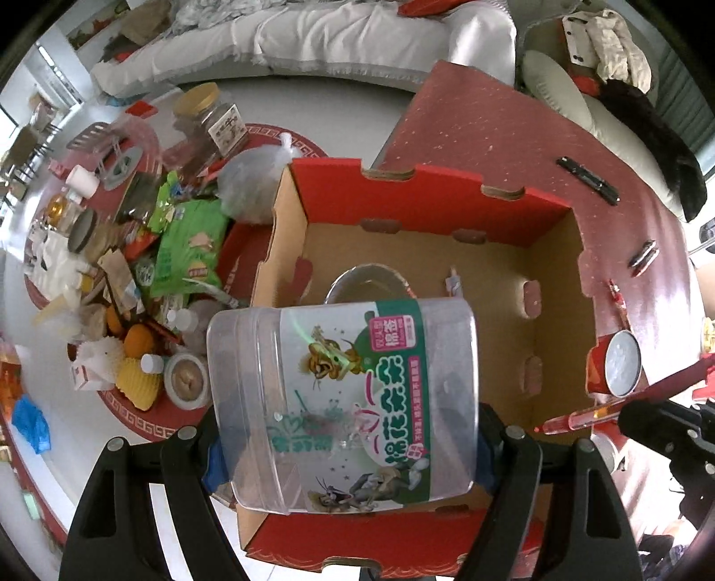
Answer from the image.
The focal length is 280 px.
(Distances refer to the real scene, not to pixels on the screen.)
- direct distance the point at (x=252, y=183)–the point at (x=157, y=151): 41.1 cm
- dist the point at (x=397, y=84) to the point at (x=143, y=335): 114.9 cm
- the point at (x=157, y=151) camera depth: 47.8 cm
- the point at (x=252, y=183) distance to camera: 35.9 cm
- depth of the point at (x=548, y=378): 20.0 cm
